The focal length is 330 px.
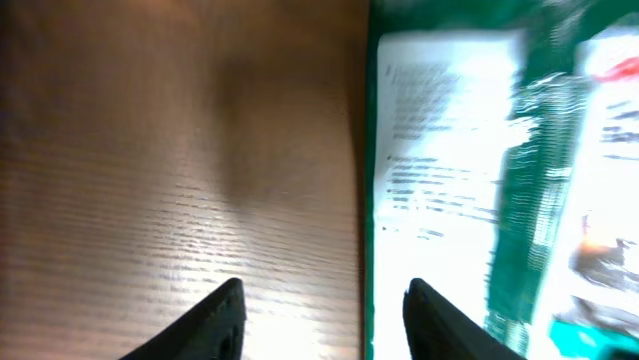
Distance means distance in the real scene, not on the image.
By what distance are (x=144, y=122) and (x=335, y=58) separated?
0.095 meters

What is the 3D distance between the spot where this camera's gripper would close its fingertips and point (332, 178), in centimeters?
8.1

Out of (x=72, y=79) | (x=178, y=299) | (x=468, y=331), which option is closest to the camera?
(x=468, y=331)

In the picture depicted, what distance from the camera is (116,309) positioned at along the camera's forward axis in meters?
0.159

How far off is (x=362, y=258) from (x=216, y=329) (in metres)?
0.113

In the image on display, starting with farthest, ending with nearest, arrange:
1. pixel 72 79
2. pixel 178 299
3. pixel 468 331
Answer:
pixel 178 299, pixel 72 79, pixel 468 331

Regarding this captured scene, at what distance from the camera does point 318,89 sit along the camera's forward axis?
160mm

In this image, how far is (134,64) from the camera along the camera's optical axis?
14.4 cm

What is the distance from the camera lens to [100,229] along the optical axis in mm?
152

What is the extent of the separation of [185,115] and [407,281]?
0.146m

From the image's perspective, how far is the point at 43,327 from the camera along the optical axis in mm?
154

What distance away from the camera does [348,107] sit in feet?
0.539

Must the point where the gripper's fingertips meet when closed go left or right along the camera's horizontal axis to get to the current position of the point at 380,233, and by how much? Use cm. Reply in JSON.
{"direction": "right", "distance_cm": 3.3}

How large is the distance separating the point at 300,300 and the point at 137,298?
82mm

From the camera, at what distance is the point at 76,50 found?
0.456 feet

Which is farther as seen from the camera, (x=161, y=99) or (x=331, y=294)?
(x=331, y=294)

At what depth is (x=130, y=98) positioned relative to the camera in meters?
0.146

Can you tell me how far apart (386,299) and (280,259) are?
0.216 ft

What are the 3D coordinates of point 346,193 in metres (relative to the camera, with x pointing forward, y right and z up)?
(0.171, 0.013, -0.007)

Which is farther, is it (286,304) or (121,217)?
(286,304)

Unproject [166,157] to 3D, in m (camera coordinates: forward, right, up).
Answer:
(0.152, -0.073, 0.011)

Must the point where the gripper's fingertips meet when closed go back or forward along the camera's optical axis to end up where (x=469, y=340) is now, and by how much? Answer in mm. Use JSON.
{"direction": "back", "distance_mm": 35}

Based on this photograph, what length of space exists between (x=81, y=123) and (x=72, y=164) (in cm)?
1.9

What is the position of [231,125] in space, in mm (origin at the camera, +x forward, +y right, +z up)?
(155, -43, 26)

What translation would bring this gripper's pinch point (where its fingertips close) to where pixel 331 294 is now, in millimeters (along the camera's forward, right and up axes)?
(83, 7, -29)

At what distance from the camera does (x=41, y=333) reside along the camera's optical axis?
0.506 feet

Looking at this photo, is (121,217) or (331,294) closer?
(121,217)
